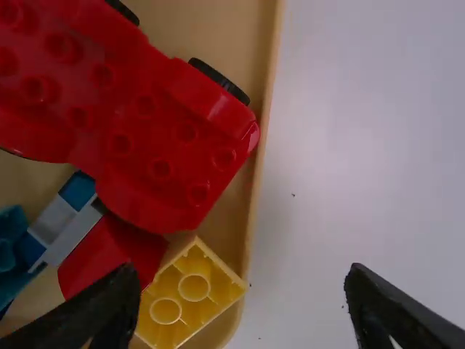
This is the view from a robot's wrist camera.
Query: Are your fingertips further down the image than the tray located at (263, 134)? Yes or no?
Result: yes
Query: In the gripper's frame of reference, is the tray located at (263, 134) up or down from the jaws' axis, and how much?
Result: up: 3.8 cm
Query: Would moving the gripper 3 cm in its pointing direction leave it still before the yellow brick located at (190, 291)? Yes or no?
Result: no
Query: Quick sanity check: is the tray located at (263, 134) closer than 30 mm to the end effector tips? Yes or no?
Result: no
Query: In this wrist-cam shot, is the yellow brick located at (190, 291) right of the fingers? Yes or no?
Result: no
